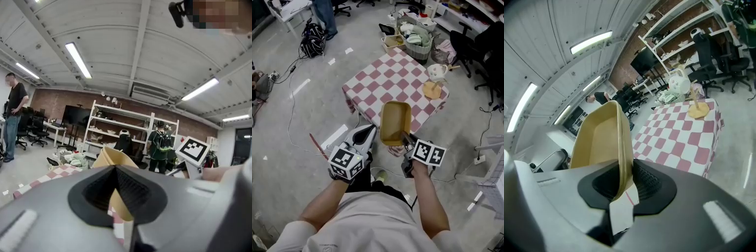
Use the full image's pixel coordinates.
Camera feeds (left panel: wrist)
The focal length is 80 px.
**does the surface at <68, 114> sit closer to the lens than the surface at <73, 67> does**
no

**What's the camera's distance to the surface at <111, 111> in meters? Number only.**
2.89

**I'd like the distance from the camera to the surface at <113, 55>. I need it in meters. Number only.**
1.59

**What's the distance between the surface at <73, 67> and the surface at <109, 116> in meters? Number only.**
2.23

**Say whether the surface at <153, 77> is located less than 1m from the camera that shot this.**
no

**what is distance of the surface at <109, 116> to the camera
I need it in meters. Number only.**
3.10

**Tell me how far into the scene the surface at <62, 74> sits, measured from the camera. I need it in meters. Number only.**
2.37

